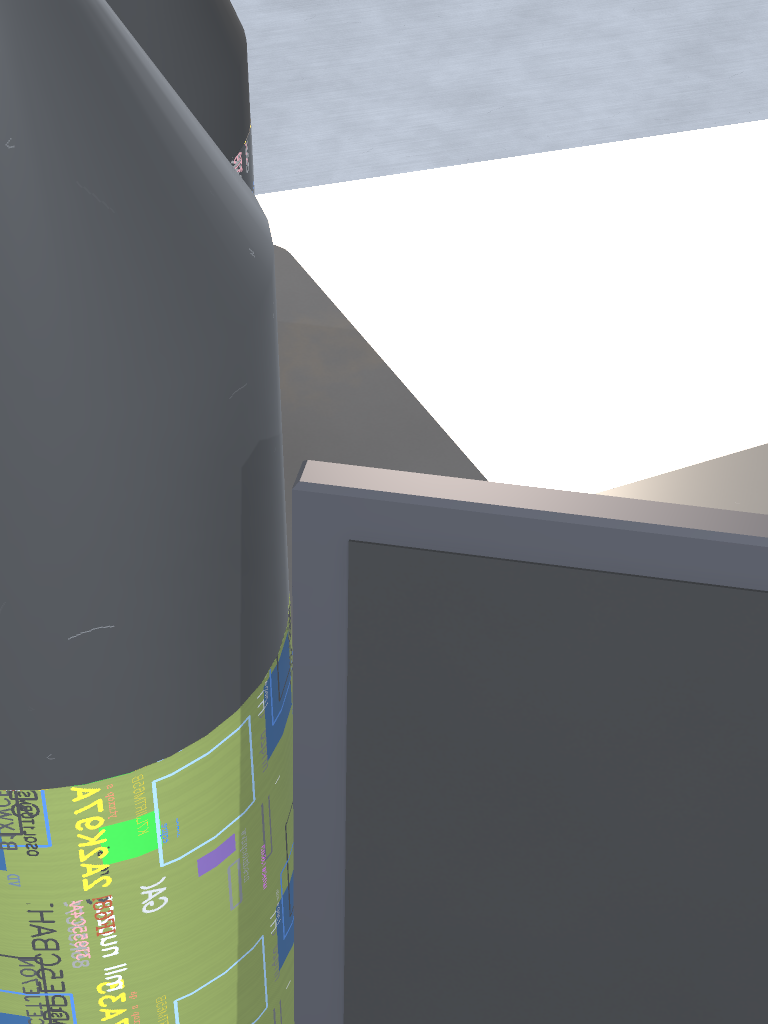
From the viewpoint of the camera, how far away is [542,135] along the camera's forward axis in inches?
78.01

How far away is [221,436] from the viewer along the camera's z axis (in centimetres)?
41.3

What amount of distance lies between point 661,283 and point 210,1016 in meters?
0.36

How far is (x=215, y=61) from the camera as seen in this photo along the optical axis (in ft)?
2.07

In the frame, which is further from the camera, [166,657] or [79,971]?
[79,971]

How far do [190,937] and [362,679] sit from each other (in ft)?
0.28

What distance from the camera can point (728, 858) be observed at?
0.42 m

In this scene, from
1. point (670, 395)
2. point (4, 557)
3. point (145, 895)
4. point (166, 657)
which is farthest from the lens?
point (670, 395)

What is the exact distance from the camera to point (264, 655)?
0.46m

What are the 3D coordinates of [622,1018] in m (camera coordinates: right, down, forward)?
(0.041, 0.086, 0.449)

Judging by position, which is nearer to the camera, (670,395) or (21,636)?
(21,636)

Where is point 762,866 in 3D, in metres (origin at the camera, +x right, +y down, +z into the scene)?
(0.061, 0.057, 0.424)

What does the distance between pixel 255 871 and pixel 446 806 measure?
68 millimetres

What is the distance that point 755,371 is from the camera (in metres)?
0.77

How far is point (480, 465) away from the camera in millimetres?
738

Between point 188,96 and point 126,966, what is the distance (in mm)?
236

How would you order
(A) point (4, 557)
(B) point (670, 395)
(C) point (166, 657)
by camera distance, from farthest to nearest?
1. (B) point (670, 395)
2. (C) point (166, 657)
3. (A) point (4, 557)

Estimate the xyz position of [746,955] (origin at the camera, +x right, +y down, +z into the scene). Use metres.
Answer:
(0.060, 0.073, 0.435)

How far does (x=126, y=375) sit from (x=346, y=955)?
118 millimetres

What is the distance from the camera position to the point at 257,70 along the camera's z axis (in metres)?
2.05

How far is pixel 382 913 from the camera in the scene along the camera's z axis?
1.461ft

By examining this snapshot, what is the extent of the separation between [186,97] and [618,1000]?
0.27 meters

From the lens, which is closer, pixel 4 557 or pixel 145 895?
pixel 4 557
